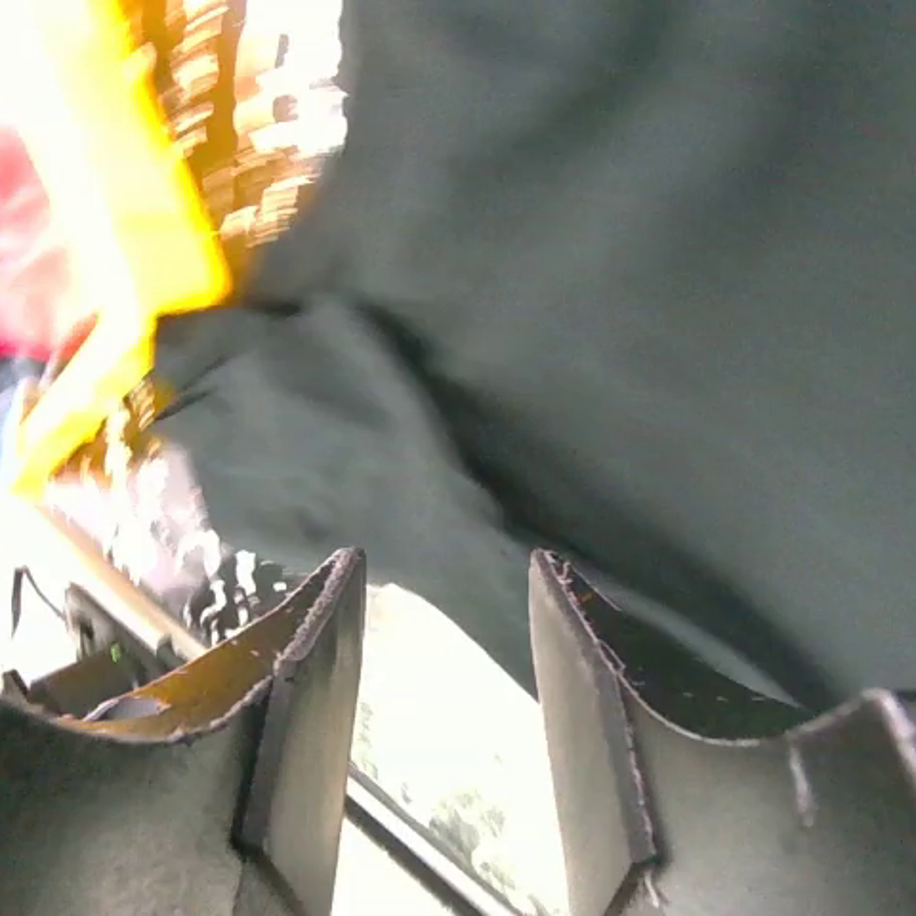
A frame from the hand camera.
### If the image were mistakenly rotated 180 degrees, which side of centre would the black t-shirt at <668, 294> land on, left or right?
left

### If the robot shifts sideways to the camera's left, does it go away from or toward the black t-shirt at <668, 294>?
away from

